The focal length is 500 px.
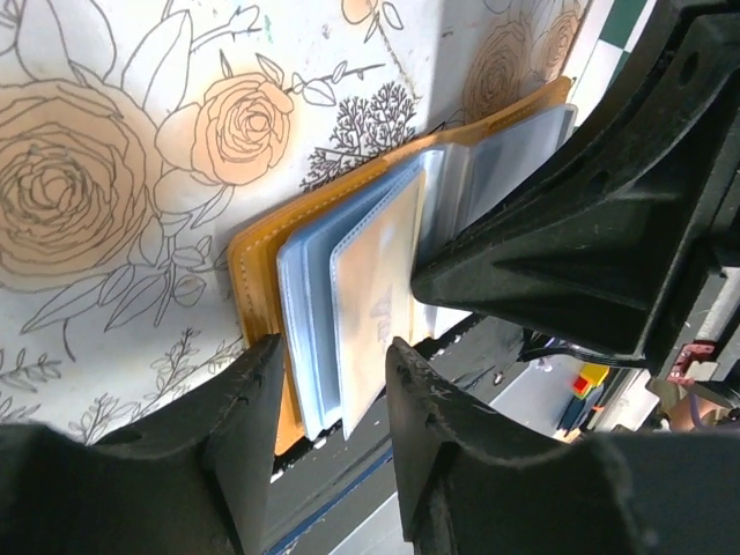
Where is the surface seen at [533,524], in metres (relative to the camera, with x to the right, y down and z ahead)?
(0.014, 0.022, 0.045)

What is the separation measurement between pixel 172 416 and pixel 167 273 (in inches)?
1.73

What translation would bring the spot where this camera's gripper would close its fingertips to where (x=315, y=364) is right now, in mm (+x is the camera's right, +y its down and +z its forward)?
(-7, 9, 16)

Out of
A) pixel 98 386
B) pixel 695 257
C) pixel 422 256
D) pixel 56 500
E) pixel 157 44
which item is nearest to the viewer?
pixel 56 500

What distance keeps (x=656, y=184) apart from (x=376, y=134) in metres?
0.075

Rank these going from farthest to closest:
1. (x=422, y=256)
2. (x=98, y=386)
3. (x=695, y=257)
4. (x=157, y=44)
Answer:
(x=422, y=256) → (x=695, y=257) → (x=98, y=386) → (x=157, y=44)

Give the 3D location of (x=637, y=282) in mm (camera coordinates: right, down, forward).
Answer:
(81, 2, 156)

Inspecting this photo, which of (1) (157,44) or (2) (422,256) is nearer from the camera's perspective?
(1) (157,44)

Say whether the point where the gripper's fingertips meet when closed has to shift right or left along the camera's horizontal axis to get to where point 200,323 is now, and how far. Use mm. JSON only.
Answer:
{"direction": "left", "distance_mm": 34}

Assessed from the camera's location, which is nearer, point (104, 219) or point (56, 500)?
point (56, 500)

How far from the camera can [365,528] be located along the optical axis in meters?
0.329

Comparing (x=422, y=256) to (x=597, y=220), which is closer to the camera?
(x=597, y=220)

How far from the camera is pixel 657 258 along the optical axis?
0.148 m

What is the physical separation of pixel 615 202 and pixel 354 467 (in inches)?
7.33

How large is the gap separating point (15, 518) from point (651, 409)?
1.537 m

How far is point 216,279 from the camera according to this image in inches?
5.02

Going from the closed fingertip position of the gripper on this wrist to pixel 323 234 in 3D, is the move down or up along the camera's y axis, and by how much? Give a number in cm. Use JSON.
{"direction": "up", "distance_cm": 3.2}

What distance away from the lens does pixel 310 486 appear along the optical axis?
9.16 inches

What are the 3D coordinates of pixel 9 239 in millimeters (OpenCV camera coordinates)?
(-65, -7, 86)

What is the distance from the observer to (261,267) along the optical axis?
13.3 cm

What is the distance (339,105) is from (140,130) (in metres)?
0.054

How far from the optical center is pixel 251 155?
0.117m

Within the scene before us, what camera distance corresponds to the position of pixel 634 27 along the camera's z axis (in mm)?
242

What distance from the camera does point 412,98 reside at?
15.0cm

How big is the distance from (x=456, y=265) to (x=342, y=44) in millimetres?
84

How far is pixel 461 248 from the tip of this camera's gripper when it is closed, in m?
0.060

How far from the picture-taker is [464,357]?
0.996ft
